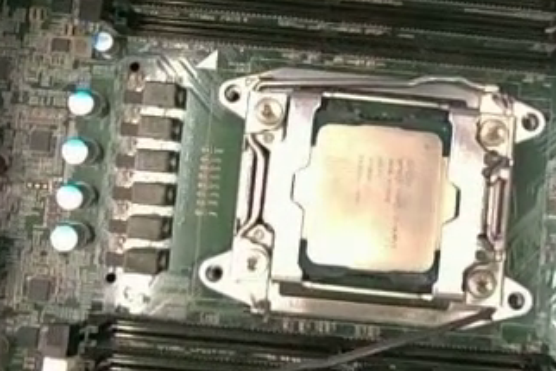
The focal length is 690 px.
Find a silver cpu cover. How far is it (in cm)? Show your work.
Position in the image: (372, 220)
Edges: (239, 188), (506, 206)
Apparent size = sqrt((506 - 239)^2 + (206 - 188)^2) = 268 px
Real size ≈ 8.2 cm
Distance = focal length * real size / apparent size = 690 * 8.2 / 268 = 21.1 cm
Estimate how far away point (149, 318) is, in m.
0.21
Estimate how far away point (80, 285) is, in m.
0.21
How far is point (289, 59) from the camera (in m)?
0.22
